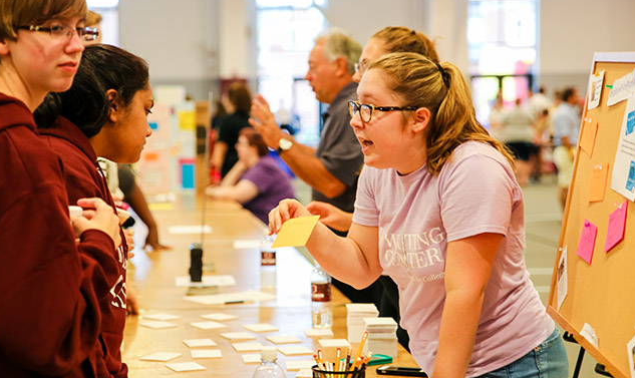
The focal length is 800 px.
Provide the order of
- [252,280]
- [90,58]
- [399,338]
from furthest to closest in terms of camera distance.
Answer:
1. [252,280]
2. [399,338]
3. [90,58]

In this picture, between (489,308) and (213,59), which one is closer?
(489,308)

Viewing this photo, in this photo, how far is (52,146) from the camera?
1468mm

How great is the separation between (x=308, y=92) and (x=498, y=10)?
188 inches

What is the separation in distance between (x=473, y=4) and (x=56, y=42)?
1837cm

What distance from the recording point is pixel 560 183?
955 centimetres

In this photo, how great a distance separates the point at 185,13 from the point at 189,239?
13.7 m

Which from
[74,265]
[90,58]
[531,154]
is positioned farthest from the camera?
[531,154]

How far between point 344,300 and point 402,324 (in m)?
1.01

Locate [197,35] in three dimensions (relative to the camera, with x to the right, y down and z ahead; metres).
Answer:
(-2.68, -3.42, 17.77)

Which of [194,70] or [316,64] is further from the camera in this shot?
[194,70]

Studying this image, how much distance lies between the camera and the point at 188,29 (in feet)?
58.1

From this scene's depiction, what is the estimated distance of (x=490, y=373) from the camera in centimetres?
191

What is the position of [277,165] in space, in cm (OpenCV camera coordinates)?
(-29, -16, 572)

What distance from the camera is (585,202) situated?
2076 millimetres

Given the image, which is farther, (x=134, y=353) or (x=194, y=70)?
(x=194, y=70)

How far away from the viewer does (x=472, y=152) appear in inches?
73.1

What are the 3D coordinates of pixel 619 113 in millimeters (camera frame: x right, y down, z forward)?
(715, -178, 1945)

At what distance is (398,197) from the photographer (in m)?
2.02

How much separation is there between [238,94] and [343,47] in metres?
4.19

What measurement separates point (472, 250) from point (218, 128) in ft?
23.6

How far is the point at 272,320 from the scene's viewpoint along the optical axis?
2.80 m

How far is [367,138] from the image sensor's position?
1.94 m
